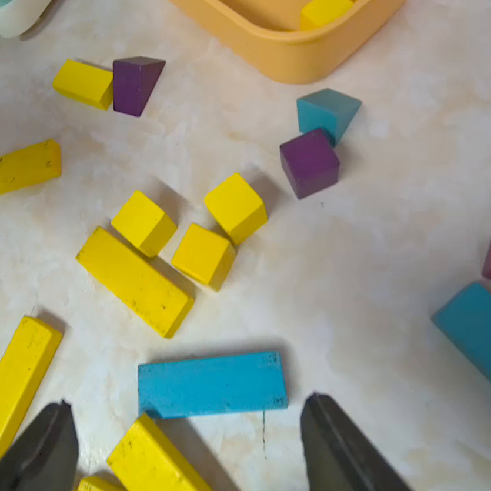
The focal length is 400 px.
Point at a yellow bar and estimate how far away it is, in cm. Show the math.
Position in the image: (133, 280)
Endpoints: (121, 299), (148, 264)
Apparent size = √((148 − 121)² + (299 − 264)²) = 44 px
Physical size ≈ 2.9 cm
Depth = focal length × physical size ÷ apparent size = 400 × 2.9 ÷ 44 = 26.4 cm
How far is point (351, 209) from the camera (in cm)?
26.9
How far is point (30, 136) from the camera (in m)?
0.37
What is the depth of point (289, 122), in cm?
30.5
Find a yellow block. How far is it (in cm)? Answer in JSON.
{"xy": [8, 396], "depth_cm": 27.0}
